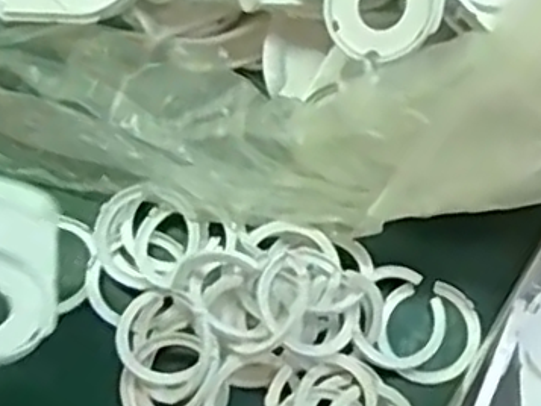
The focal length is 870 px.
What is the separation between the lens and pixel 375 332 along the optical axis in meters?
0.418

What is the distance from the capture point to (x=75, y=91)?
457mm

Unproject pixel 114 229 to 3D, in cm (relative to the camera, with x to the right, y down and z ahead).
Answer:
(-7.8, 1.4, 44.3)

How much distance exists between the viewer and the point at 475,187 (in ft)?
1.194

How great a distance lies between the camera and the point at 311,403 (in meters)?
0.397

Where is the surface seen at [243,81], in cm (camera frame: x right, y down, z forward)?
(-1.4, -6.3, 46.1)

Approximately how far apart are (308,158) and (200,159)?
57 mm

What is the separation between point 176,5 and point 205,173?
3.73 inches

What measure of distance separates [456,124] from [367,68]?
0.199ft

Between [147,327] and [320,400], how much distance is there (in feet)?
0.295

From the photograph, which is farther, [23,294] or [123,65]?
[123,65]

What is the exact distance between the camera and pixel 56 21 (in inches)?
18.40

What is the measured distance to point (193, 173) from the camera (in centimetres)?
44.4

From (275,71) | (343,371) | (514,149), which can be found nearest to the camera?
(514,149)

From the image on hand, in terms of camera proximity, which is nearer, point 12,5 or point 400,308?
point 400,308

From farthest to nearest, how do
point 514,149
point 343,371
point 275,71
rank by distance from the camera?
1. point 275,71
2. point 343,371
3. point 514,149

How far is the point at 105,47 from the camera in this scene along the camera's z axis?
0.461m

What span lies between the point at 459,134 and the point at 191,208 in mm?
143

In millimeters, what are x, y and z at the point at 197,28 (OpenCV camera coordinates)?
(-38, -93, 473)

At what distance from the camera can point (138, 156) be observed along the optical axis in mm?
437

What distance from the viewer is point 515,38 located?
362mm

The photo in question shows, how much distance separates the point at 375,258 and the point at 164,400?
4.75 inches
